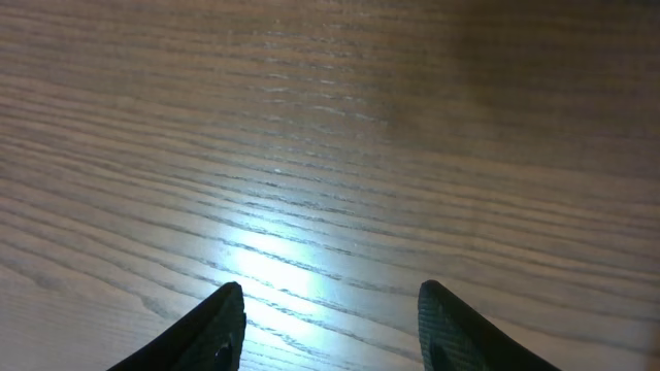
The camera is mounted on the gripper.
Tell me how far it is between the point at (317,126) and the point at (145,129). In centimeters, please. A rough figure will do. Reply in plain English.

Looks like 9 cm.

In this image, is the point at (68,101) over 14 cm away from the camera? Answer yes or no.

Yes

So is the point at (149,183) further from the camera than 10 cm, would you say? Answer yes or no.

Yes

Need depth of the point at (145,129) from the camera. In centimeters, please. A rough figure will do. Reply in plain English.

It's about 18 cm away.

distance the point at (614,226) and the point at (532,60)
In centimeters, please. A rough figure will do. Reply in plain English.

The distance is about 8 cm.

Tell me how far it is between the point at (149,183) and the point at (659,142). In centimeters, please. A rough figure will do. Reply in plain English.

Straight line: 24 cm.

